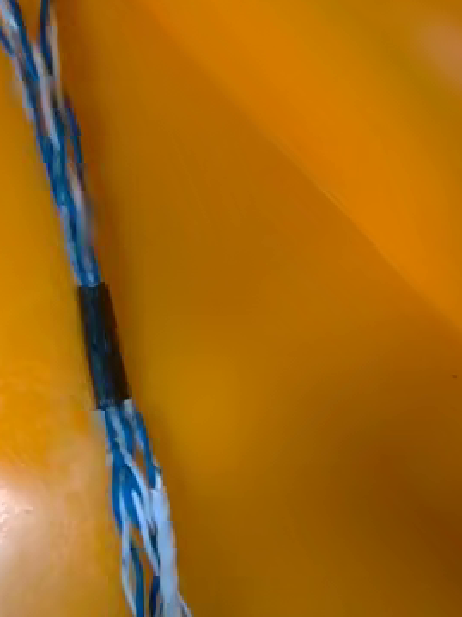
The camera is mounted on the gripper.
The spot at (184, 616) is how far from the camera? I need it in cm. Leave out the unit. 10.2
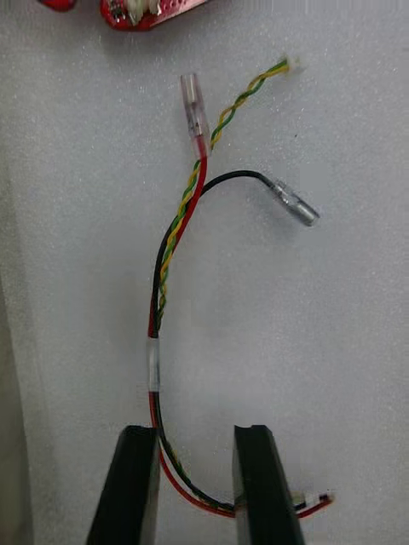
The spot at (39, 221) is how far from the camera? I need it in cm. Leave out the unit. 11.5
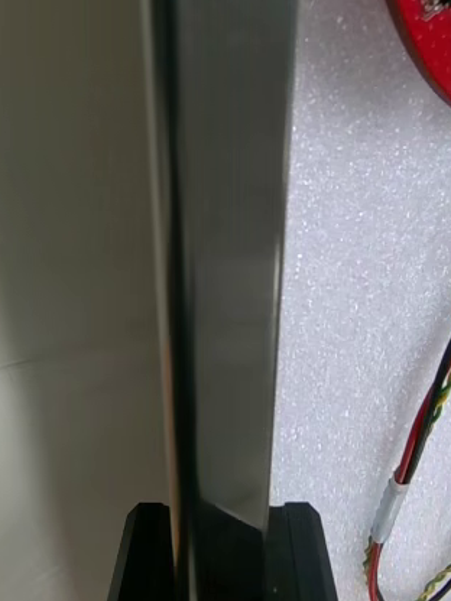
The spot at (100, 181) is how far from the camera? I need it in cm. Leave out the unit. 9.8
